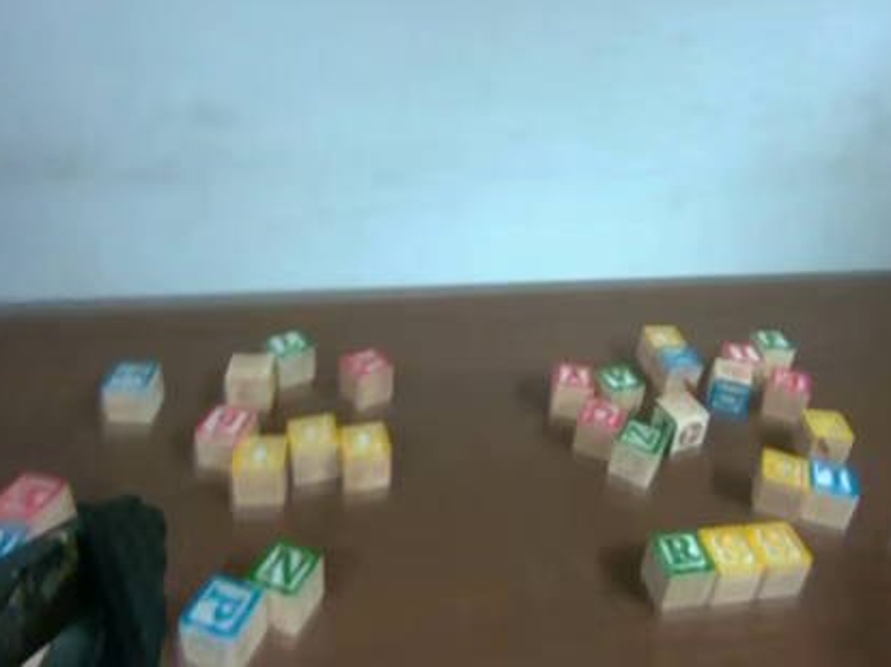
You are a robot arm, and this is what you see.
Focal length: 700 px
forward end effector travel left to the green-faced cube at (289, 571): 18.9 centimetres
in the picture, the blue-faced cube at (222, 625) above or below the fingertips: Below
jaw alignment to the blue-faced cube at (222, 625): Left 13.7 centimetres; down 22.3 centimetres
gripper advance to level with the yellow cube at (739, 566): 21.5 centimetres
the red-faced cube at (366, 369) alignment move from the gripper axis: Left 10.6 centimetres; down 21.7 centimetres
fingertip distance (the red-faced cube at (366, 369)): 44.3 centimetres
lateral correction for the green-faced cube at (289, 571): Left
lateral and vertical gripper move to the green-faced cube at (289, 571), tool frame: Left 11.4 centimetres; down 22.4 centimetres
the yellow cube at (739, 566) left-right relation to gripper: Right
